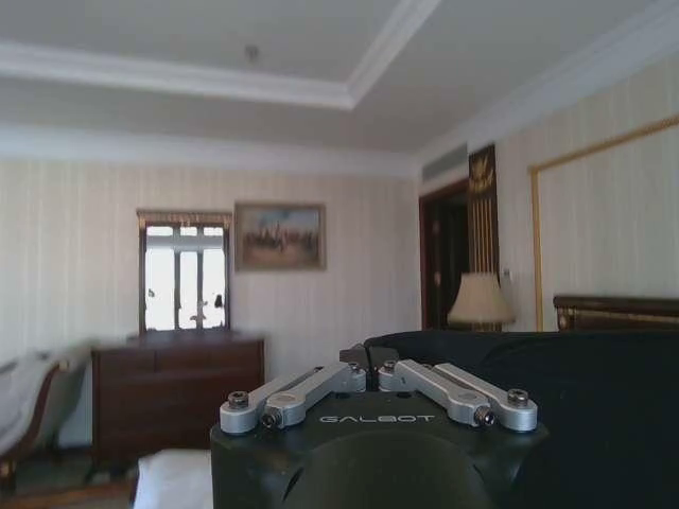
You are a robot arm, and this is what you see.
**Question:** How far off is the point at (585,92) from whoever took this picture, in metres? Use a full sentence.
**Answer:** The camera is separated from the point at (585,92) by 2.188 metres.

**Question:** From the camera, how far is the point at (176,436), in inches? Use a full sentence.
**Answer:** From the viewpoint of this photo, the point at (176,436) is 111.6 inches away.

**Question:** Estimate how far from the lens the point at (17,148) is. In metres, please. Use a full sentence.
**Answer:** From the lens, the point at (17,148) is about 3.041 metres away.

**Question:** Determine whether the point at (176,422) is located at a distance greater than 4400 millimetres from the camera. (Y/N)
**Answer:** N.

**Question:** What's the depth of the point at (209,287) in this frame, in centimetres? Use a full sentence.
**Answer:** The camera sees the point at (209,287) at a depth of 337.3 centimetres.

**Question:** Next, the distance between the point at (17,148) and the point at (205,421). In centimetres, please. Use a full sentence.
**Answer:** The vector from the point at (17,148) to the point at (205,421) has a length of 240.9 centimetres.

